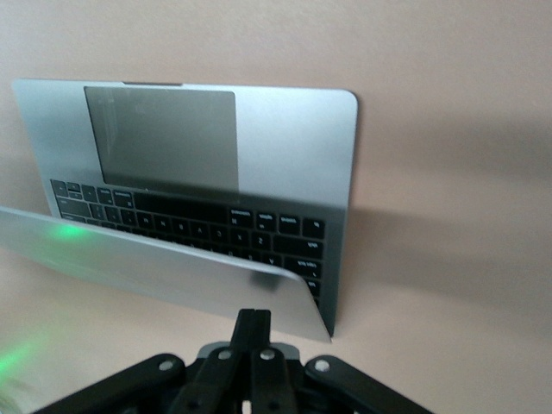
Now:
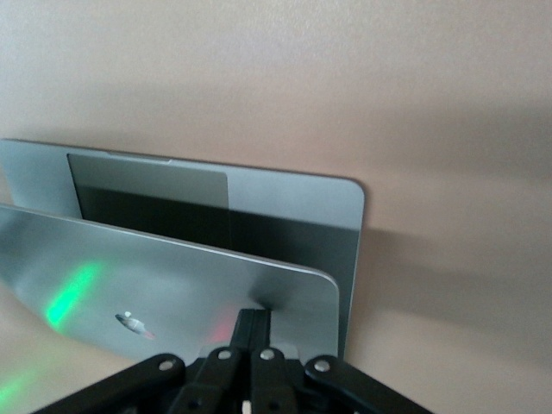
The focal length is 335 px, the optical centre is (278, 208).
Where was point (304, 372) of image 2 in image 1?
on the gripper
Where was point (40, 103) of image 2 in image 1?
[57, 40]
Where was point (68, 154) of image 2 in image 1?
[85, 87]
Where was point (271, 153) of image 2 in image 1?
[275, 71]
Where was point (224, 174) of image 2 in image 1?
[233, 93]
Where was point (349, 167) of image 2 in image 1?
[345, 79]
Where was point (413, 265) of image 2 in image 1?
[403, 169]
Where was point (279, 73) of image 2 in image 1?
out of view
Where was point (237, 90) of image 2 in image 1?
[245, 12]
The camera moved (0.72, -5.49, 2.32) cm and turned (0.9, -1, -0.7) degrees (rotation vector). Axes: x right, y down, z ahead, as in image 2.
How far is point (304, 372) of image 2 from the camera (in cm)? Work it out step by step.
Match in image 1: it moves with the camera, so can't triangulate
Depth by eye ≈ 11.4 cm
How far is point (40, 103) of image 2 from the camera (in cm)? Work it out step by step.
Match in image 1: (57, 40)
Lens distortion: small
Without the rotation = (57, 40) rotated by (-0.9, 1, 0.7) degrees = (69, 46)
Parallax in y = 46 - 103 = -57 px
Pixels from centre = 46 - 208 = -162 px
Depth = (focal length * move down - pixels from centre * move ahead) / parallax = (335 * (-5.49) - (-162) * 2.32) / (-57) = (-1839.15 - (-375.84)) / (-57) = -1463.31 / (-57) = 25.7 cm
